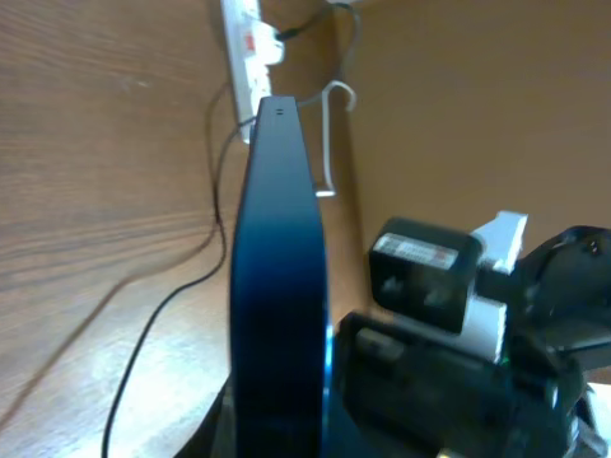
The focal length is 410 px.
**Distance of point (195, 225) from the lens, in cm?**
45.9 cm

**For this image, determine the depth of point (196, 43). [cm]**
47.8 cm

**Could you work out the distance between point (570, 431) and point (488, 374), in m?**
0.034 m

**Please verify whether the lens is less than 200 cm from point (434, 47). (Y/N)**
Y

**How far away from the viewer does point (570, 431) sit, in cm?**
16.4 cm

